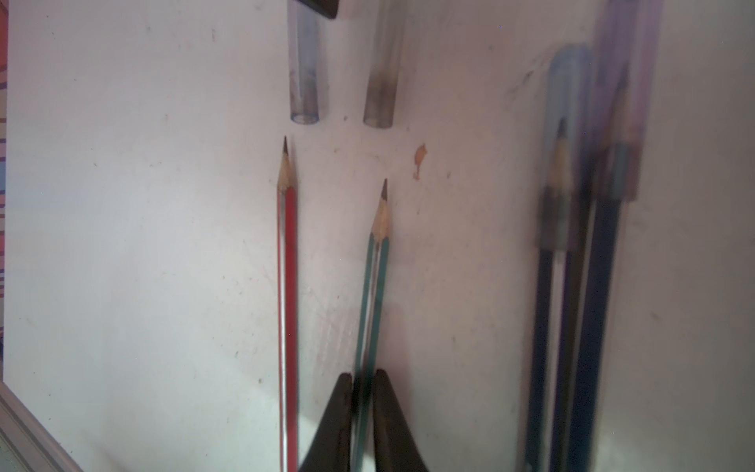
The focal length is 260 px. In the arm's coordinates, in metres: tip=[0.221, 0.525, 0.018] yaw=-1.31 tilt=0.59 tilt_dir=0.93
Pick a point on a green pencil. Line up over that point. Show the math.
Green pencil: at (378, 266)
Where the gripper would land: (366, 386)
Offset right in the picture ~ 0.004 m
Offset up in the picture ~ 0.040 m
Picture right, in the arm's axes = (cos(yaw), sin(yaw)) = (cos(-1.31), sin(-1.31)) = (0.258, -0.966)
Picture up, in the arm's axes = (-sin(yaw), cos(yaw)) = (0.966, 0.258)
Move = offset right * picture right + offset up * picture up = 0.004 * (0.258, -0.966) + 0.040 * (0.966, 0.258) = (0.040, 0.006) m
New position = tip + move = (0.221, 0.525) + (0.040, 0.006) = (0.261, 0.531) m
Length of the move = sqrt(0.040**2 + 0.006**2) = 0.040 m
Lined up already (within 0.02 m)? 0.040 >= 0.02, so no
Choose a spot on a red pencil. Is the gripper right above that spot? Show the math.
Red pencil: at (288, 286)
Where the gripper would land: (366, 386)
Offset right in the picture ~ -0.035 m
Offset up in the picture ~ 0.030 m
Picture right, in the arm's axes = (cos(yaw), sin(yaw)) = (cos(-1.31), sin(-1.31)) = (0.258, -0.966)
Picture up, in the arm's axes = (-sin(yaw), cos(yaw)) = (0.966, 0.258)
Move = offset right * picture right + offset up * picture up = -0.035 * (0.258, -0.966) + 0.030 * (0.966, 0.258) = (0.020, 0.042) m
New position = tip + move = (0.221, 0.525) + (0.020, 0.042) = (0.241, 0.567) m
Length of the move = sqrt(0.020**2 + 0.042**2) = 0.047 m
Lined up (within 0.02 m)? 0.047 >= 0.02, so no
